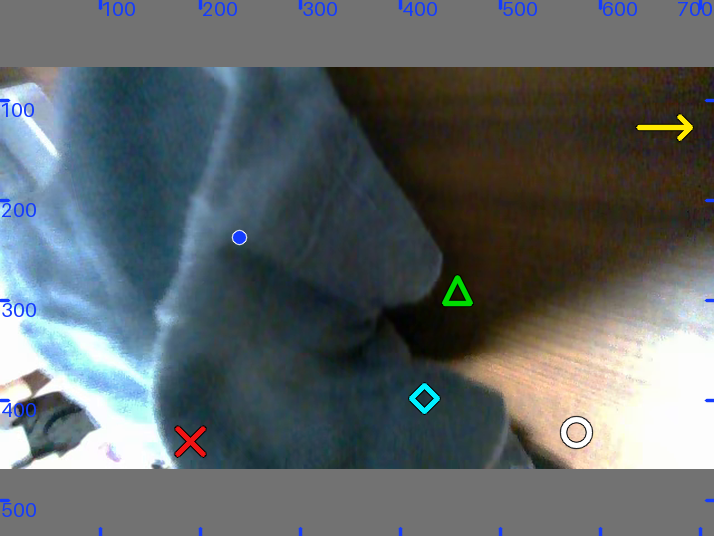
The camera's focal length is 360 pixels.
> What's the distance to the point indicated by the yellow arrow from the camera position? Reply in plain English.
Roughly 4.2 cm.
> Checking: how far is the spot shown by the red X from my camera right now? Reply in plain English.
Close to 7.3 cm.
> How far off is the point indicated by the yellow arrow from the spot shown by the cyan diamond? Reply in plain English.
About 6.2 cm, straight-line.
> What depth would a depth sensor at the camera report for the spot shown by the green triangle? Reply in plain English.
It's about 8.1 cm away.
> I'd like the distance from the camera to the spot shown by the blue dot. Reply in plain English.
Somewhere near 7.7 cm.
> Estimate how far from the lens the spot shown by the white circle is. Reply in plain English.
Approximately 8.6 cm.
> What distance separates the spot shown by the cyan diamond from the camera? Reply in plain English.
That's 7.8 cm.
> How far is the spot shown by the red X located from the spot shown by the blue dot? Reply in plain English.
roughly 4.3 cm
